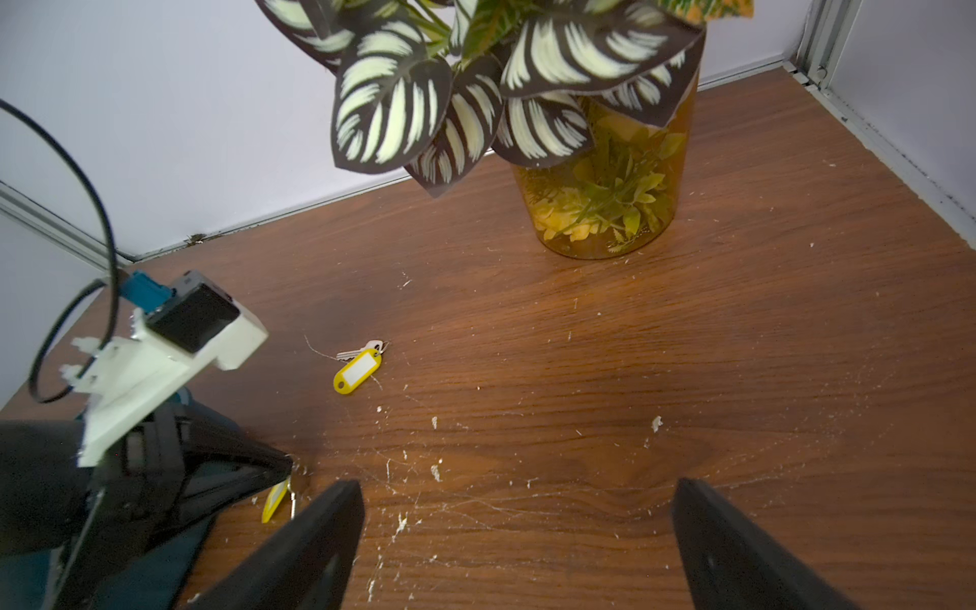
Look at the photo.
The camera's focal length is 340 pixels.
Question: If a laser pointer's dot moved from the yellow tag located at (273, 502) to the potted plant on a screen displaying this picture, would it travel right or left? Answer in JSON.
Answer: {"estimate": "right"}

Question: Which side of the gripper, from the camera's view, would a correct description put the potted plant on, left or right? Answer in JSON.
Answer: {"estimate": "right"}

